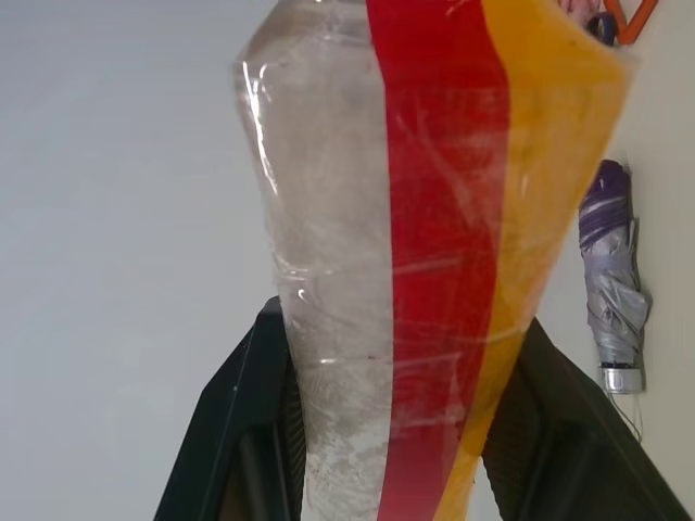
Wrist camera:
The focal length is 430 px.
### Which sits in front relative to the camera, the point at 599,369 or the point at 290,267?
Looks like the point at 290,267.

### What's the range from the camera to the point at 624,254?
It's about 41.3 cm away.

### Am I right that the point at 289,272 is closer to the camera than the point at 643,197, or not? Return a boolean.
True

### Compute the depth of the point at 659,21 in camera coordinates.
38.8 cm.

